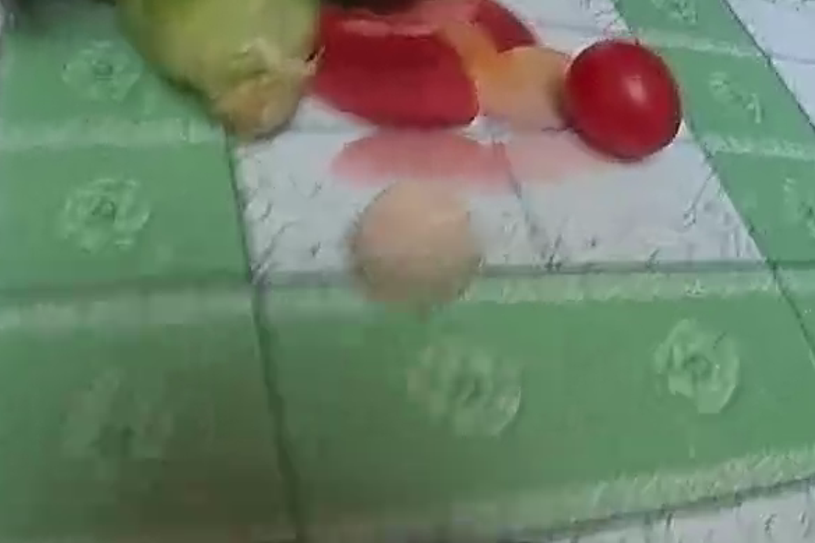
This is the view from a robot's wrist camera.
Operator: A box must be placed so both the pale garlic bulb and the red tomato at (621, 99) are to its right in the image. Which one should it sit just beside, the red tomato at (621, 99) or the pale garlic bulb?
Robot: The pale garlic bulb.
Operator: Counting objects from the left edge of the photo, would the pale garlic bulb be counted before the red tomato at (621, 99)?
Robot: Yes.
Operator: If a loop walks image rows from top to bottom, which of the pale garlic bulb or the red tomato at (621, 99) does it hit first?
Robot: The red tomato.
